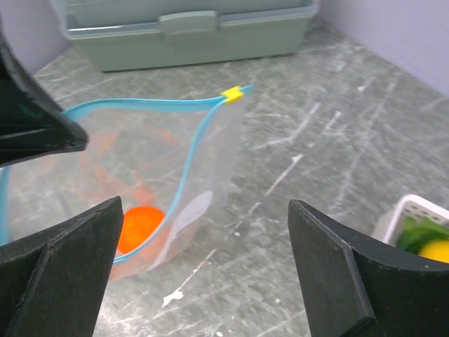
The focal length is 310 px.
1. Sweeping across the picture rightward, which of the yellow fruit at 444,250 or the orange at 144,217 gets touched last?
The yellow fruit.
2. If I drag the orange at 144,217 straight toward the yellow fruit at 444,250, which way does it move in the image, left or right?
Right.
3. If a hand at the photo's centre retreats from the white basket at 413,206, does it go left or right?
Left.
